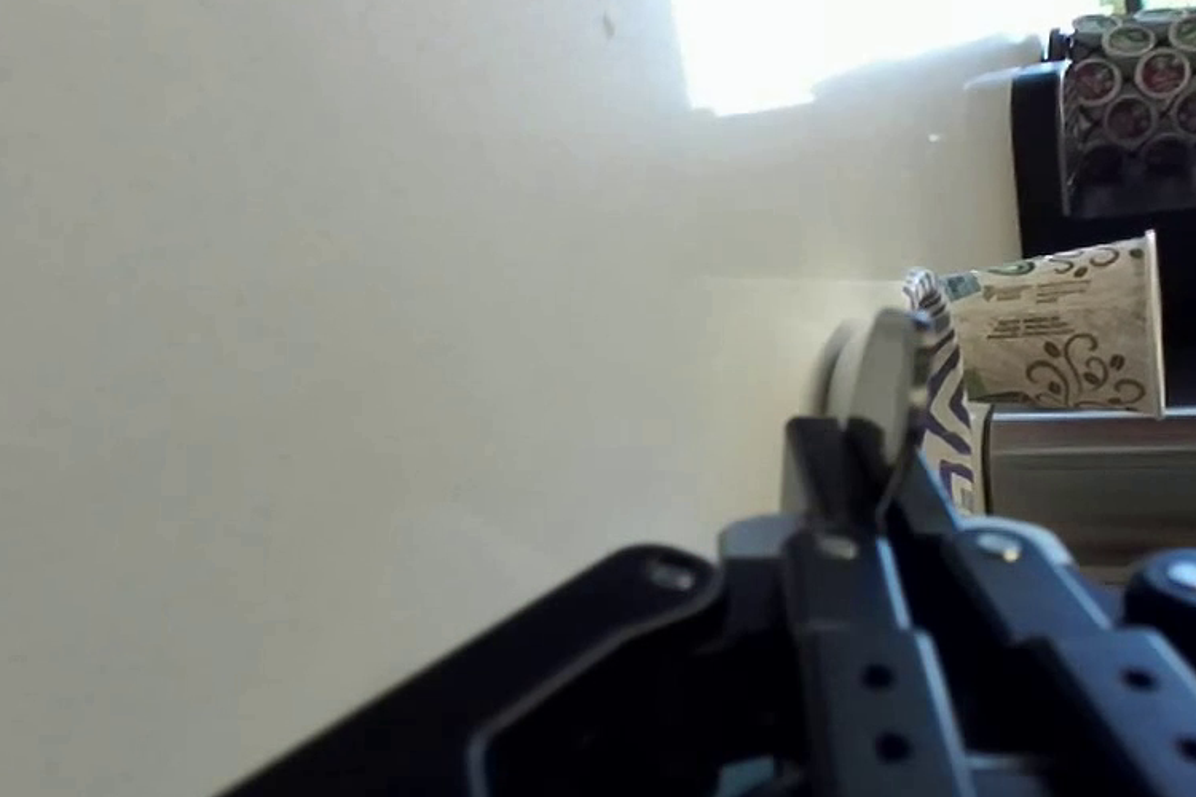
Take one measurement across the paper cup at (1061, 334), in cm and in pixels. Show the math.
Physical size ≈ 7.1 cm
Edge pixels: (1045, 257), (1077, 406)
Size in the image = √((1077 - 1045)² + (406 - 257)²) = 152 px
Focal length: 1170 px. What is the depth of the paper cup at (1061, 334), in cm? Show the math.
Depth = focal length · physical size / size in the image = 1170 · 7.1 / 152 = 54.7 cm
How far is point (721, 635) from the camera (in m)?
0.122
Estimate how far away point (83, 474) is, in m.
0.147
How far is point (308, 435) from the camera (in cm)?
18.6
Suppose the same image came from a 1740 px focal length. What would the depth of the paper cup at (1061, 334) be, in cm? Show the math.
Depth = focal length · physical size / size in the image = 1740 · 7.1 / 152 = 81.3 cm
